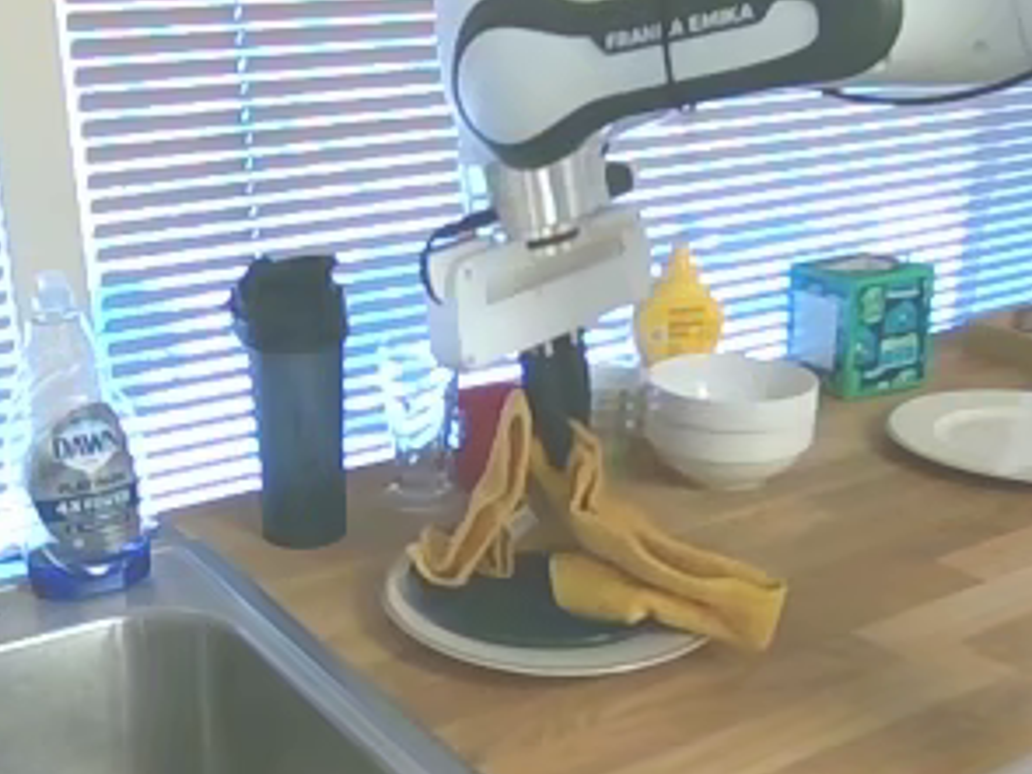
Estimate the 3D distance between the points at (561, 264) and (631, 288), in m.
0.073
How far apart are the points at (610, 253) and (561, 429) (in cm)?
12.9
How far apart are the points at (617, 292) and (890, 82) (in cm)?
30.7
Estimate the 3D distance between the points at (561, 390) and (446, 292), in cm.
12.8
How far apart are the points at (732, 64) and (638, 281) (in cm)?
30.3
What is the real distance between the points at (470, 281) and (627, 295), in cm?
15.6
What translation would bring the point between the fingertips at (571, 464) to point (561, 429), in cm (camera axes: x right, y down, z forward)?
-1.1, -2.3, -2.5
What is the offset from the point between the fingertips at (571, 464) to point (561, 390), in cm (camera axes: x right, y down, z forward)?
-1.2, -4.9, -3.5
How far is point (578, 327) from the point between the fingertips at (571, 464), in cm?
10.2
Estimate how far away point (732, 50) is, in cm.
70.6
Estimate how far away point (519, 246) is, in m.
0.929
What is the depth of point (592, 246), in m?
0.976
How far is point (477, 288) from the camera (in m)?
0.910
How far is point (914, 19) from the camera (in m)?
0.671
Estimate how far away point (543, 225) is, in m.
0.915
